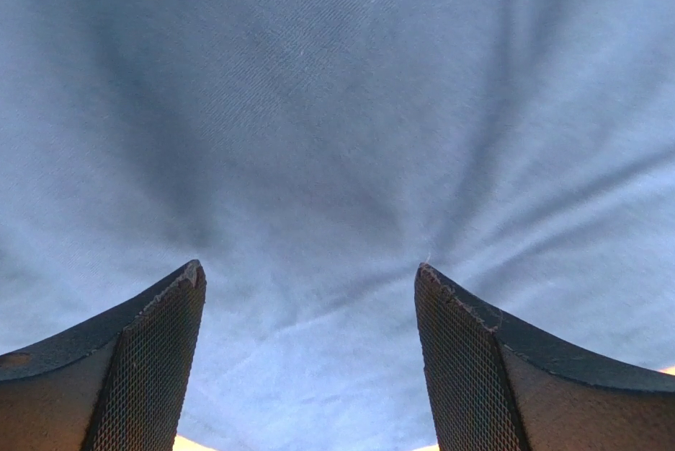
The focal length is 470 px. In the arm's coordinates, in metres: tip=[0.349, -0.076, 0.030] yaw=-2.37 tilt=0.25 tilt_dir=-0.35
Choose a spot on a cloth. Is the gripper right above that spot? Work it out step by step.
Cloth: pixel (318, 117)
Where the gripper would land: (314, 234)
Offset right in the picture ≈ 0.001 m
Offset up in the picture ≈ 0.045 m
Picture right, in the arm's axes = (cos(yaw), sin(yaw)) = (cos(-2.37), sin(-2.37)) = (-0.717, -0.697)
Picture up, in the arm's axes = (-sin(yaw), cos(yaw)) = (0.697, -0.717)
Move = offset right · picture right + offset up · picture up = 0.001 · (-0.717, -0.697) + 0.045 · (0.697, -0.717) = (0.031, -0.033) m
New position = tip + move = (0.349, -0.076) + (0.031, -0.033) = (0.380, -0.109) m
Length of the move = √(0.031² + (-0.033)²) = 0.045 m
Lined up (within 0.02 m)? 0.045 ≥ 0.02, so no
